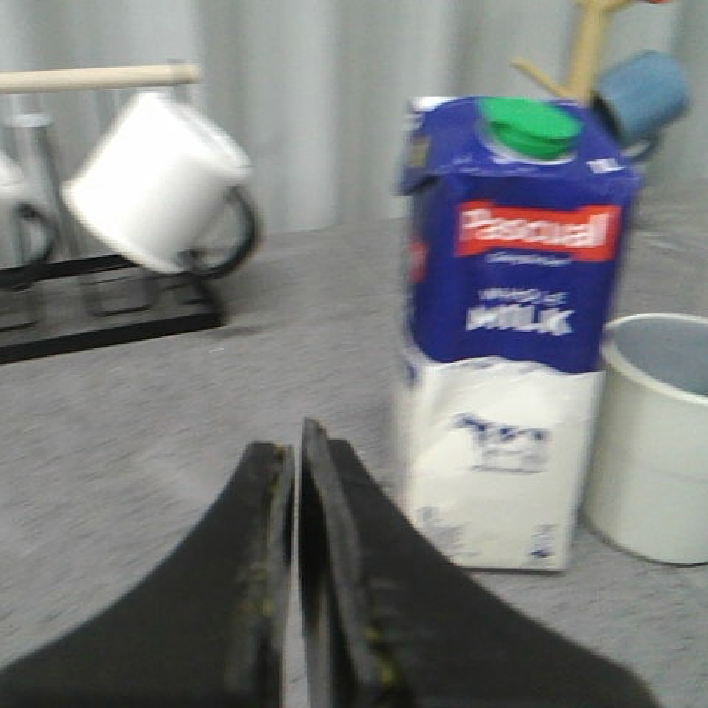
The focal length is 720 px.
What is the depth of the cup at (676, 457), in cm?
34.1
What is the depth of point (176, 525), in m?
0.36
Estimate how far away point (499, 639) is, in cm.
6.4
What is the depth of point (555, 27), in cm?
72.2
